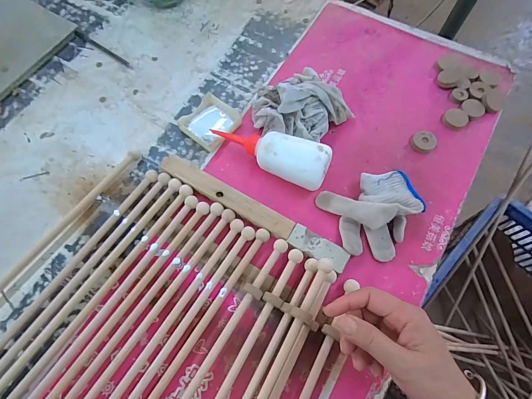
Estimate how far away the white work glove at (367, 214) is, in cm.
41.7
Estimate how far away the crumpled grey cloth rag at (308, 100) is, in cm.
46.8
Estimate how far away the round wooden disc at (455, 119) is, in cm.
49.2
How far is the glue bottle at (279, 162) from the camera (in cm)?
44.6
